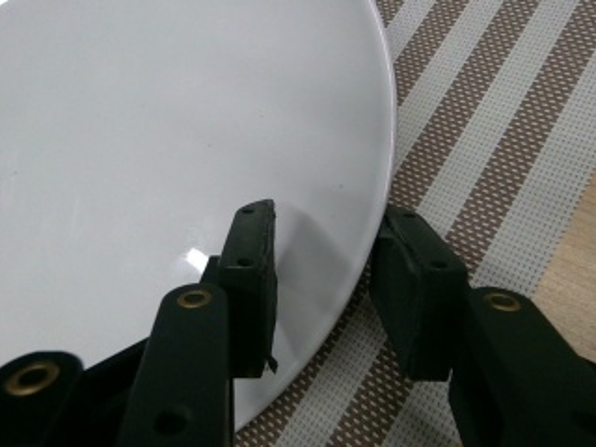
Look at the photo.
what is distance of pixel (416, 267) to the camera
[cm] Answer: 7.3 cm.
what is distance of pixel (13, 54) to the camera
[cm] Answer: 18.2 cm.
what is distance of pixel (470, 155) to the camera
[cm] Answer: 12.7 cm.
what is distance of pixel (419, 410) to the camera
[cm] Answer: 10.2 cm.
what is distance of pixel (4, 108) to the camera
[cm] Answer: 17.8 cm.
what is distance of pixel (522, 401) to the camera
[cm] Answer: 4.9 cm.
